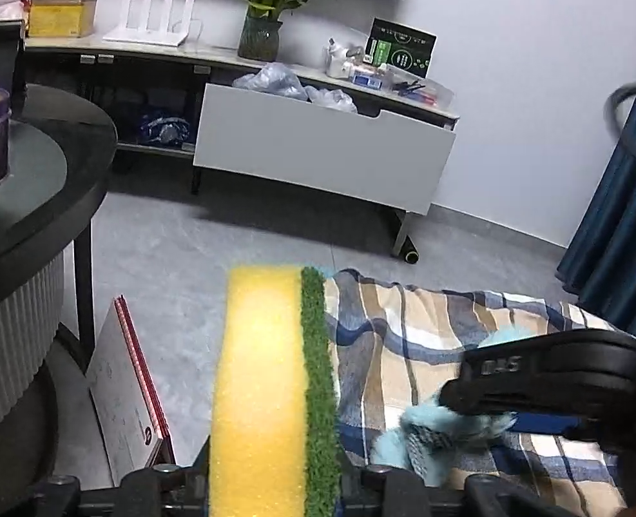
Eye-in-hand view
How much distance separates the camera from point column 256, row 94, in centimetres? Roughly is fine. about 105 cm
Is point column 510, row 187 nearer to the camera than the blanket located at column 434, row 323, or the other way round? the blanket located at column 434, row 323
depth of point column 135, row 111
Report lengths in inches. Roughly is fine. about 47 in
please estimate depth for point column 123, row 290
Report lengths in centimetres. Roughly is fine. about 96 cm
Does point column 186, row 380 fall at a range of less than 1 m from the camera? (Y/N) Y
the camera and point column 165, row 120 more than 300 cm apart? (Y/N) N
